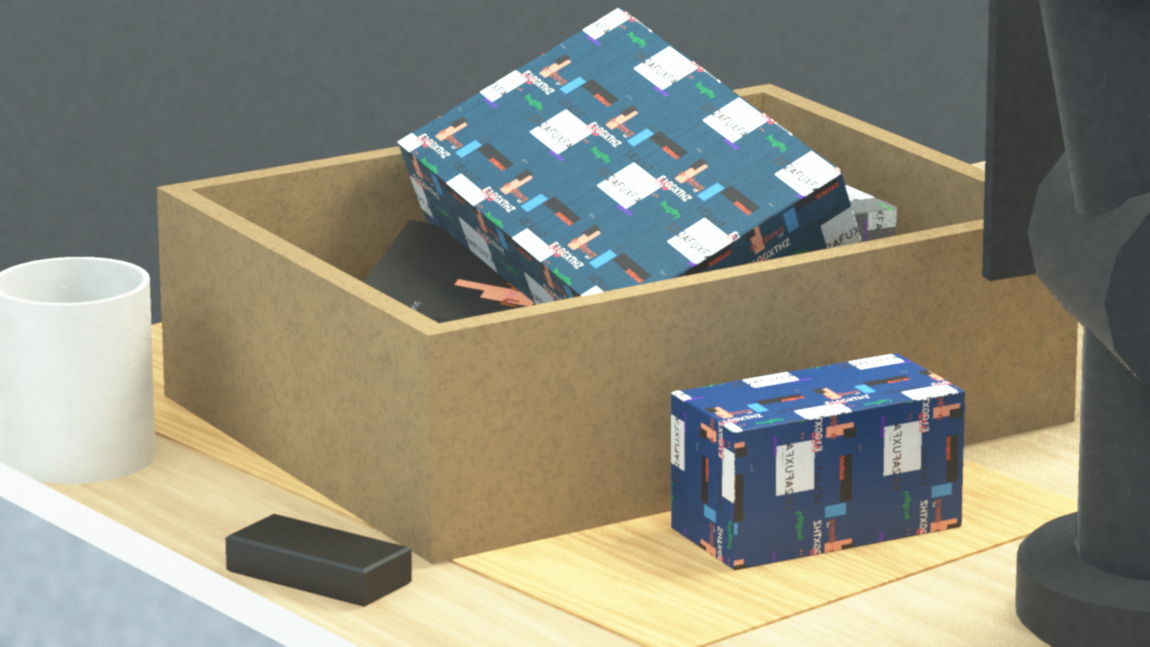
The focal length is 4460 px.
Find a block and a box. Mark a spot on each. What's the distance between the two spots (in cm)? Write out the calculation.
Block: pixel (319, 559), depth: about 217.8 cm
Box: pixel (817, 460), depth: about 221.2 cm
Offset in the image plane: about 24.9 cm
Depth offset = 221.2 - 217.8 = 3.4 cm
Total distance = sqrt(offset in the image plane^2 + depth offset^2) = sqrt(24.9^2 + 3.4^2) = 25.1 cm
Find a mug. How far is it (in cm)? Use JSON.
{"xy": [75, 370], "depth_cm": 231.7}
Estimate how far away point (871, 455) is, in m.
2.23
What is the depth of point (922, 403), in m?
2.23
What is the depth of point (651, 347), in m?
2.25
